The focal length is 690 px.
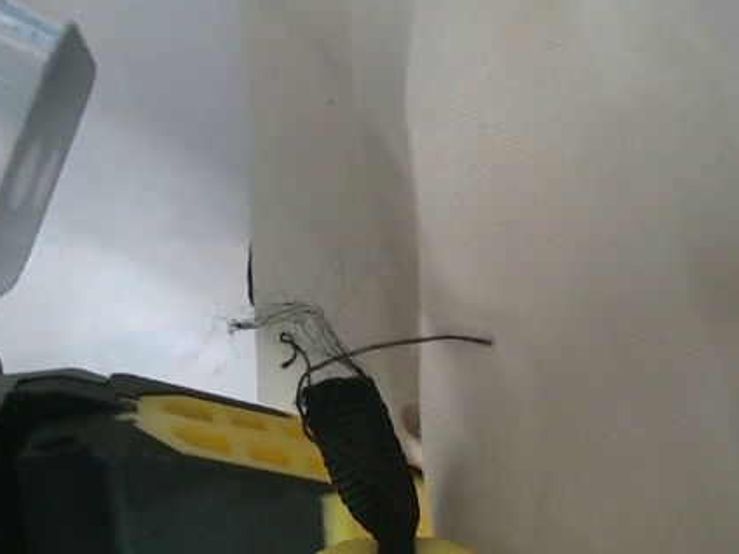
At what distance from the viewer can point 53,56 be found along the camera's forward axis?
94mm

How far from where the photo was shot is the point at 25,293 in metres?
0.30

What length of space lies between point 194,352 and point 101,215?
0.226 ft

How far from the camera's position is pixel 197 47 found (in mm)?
250

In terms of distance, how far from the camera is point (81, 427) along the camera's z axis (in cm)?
11.3

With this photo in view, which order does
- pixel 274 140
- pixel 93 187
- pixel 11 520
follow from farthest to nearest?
pixel 93 187 → pixel 274 140 → pixel 11 520

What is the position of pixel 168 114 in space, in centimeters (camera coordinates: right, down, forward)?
(-7.4, -6.0, 25.8)

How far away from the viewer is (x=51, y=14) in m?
0.10

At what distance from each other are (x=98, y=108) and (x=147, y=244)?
5.7 cm

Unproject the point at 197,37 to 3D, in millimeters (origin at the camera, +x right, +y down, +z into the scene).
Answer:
(-61, -84, 249)

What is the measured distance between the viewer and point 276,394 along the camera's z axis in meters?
0.23

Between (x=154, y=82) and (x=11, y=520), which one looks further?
(x=154, y=82)

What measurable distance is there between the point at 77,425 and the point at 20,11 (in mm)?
64

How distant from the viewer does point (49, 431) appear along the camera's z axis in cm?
11.2

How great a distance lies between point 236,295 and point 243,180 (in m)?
0.04

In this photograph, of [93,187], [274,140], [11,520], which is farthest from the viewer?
[93,187]

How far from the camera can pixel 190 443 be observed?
0.368 feet

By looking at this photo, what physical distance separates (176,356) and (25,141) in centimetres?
18.2

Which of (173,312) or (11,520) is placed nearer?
(11,520)

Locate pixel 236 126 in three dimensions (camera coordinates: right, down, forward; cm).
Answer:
(-4.7, -5.2, 24.5)

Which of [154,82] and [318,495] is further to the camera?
[154,82]

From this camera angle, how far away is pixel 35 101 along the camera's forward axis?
0.09 meters

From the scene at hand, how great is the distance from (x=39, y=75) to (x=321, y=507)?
0.242 ft
